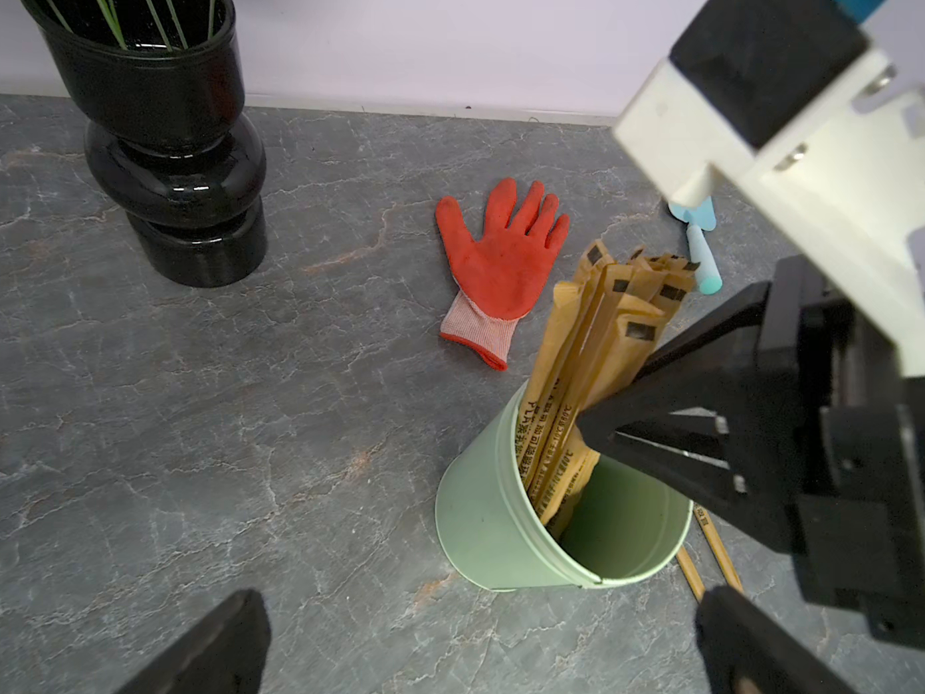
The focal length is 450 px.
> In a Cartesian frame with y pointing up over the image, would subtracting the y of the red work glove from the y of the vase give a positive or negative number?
Positive.
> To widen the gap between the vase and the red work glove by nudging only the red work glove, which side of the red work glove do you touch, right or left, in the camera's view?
Left.
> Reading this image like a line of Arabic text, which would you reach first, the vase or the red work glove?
The red work glove.
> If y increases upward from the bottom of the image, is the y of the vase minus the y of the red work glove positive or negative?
Positive.
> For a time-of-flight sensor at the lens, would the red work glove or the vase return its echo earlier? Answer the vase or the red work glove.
The vase.
